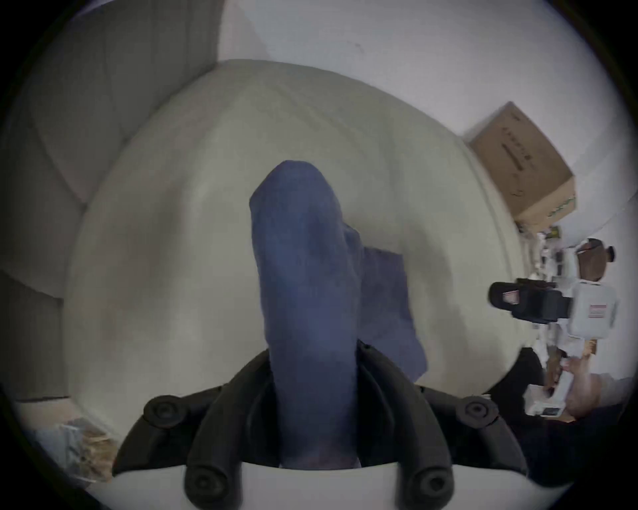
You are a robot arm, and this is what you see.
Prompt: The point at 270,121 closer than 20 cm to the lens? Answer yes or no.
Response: No.

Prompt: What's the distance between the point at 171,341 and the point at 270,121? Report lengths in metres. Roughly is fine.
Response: 0.40 m.

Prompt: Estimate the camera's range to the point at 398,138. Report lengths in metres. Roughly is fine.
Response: 0.43 m.

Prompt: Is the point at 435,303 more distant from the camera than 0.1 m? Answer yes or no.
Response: Yes.

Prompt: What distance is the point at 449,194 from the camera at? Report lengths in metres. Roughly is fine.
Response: 0.40 m.

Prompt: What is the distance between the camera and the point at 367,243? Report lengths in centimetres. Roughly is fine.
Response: 26 cm.

